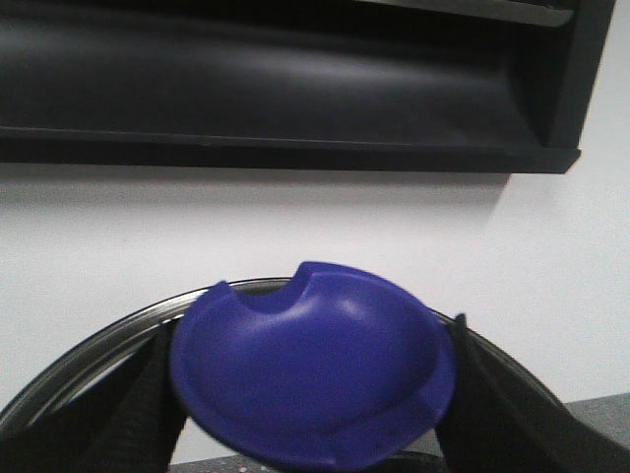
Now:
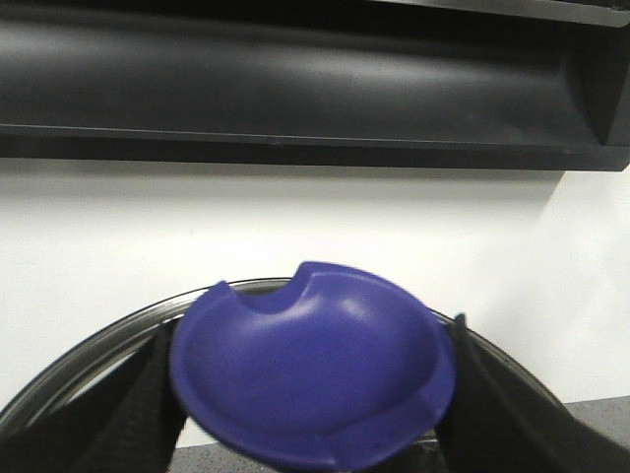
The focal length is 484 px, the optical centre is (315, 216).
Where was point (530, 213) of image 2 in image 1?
[478, 216]
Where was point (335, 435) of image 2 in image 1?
on the gripper
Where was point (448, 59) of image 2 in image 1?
[389, 61]
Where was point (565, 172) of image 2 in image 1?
[511, 175]
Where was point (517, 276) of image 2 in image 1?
[467, 280]
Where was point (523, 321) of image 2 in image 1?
[475, 325]
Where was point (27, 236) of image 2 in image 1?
out of view
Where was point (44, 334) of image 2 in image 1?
out of view
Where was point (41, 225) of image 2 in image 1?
out of view
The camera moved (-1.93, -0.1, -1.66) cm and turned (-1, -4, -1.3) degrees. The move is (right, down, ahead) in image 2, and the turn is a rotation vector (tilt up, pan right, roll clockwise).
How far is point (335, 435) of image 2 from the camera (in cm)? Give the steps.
Same point in image 1: it moves with the camera, so can't triangulate
Depth by eye ≈ 9.3 cm
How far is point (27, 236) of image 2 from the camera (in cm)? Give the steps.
Same point in image 1: out of view, so can't triangulate
Depth by eye ≈ 39.5 cm
